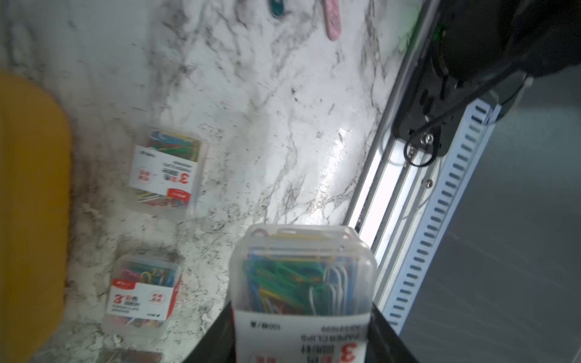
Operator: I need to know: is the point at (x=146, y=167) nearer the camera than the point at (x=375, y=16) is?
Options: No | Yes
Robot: Yes
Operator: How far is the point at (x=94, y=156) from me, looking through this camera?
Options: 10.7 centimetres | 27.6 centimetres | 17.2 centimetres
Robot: 17.2 centimetres
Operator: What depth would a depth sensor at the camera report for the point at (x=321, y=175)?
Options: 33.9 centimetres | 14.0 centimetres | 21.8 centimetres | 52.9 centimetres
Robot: 21.8 centimetres
